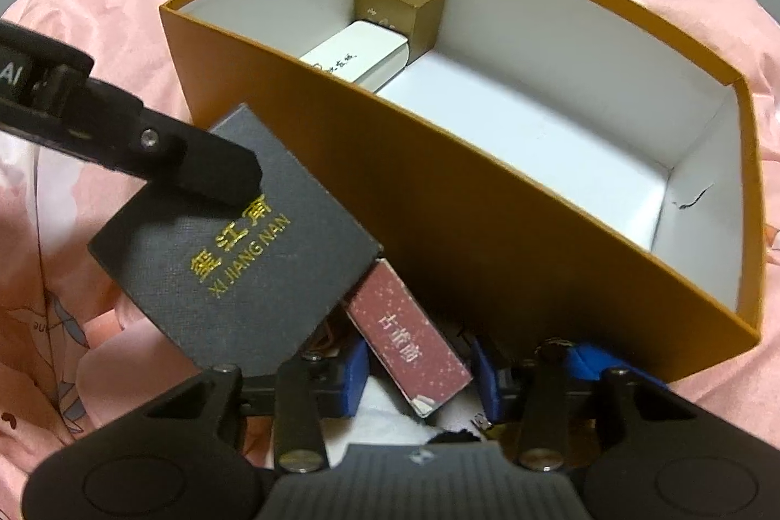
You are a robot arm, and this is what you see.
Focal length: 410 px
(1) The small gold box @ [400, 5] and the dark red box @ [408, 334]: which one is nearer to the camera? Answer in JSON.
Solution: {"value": "dark red box"}
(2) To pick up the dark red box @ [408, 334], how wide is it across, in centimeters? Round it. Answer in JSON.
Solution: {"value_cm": 2}
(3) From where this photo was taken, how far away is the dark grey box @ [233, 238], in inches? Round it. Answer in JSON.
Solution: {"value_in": 5}
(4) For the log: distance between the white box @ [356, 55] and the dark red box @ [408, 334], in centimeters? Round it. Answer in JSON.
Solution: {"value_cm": 22}
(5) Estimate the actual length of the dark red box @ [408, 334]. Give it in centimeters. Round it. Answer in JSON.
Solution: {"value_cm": 5}
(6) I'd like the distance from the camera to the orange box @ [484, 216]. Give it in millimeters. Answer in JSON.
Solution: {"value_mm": 135}
